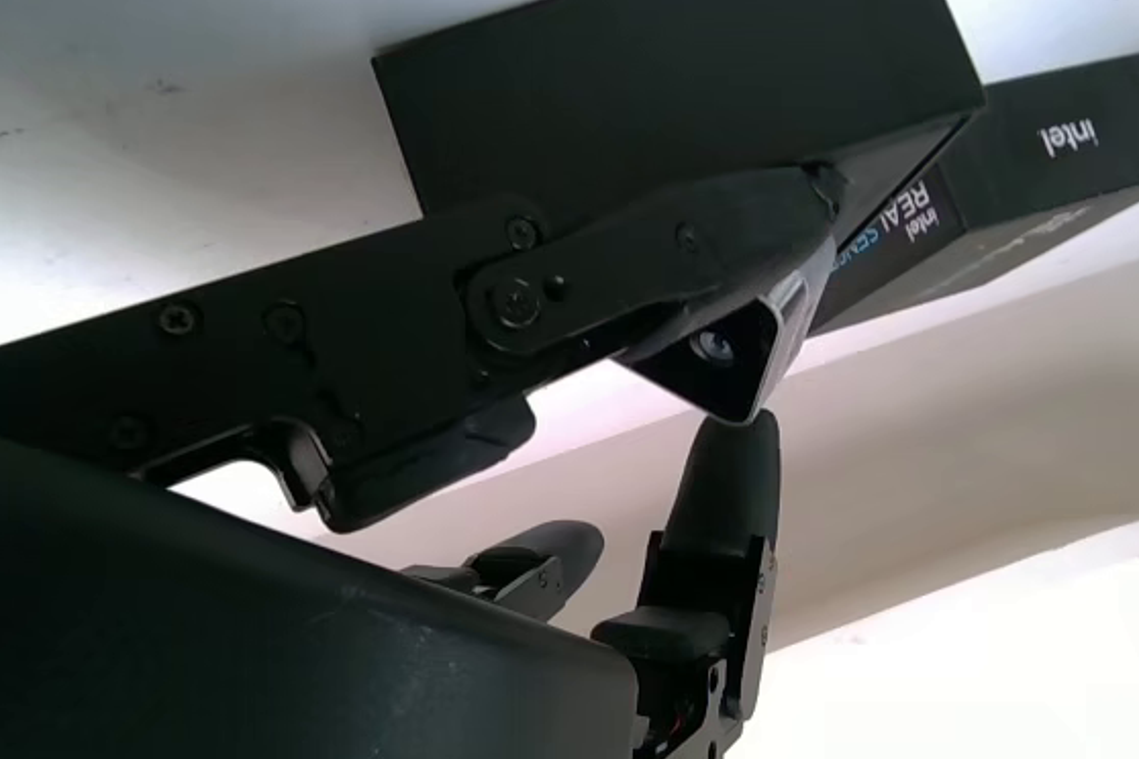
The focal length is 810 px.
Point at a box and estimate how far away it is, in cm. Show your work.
Position in the image: (668, 62)
Edges: (392, 124), (963, 50)
Size in pixels = √((963 − 392)² + (124 − 50)²) = 576 px
Physical size ≈ 9.5 cm
Distance from the camera = focal length × physical size / size in pixels = 810 × 9.5 / 576 = 13.4 cm
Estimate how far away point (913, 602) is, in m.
0.92
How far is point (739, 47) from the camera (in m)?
0.13
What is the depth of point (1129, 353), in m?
0.92
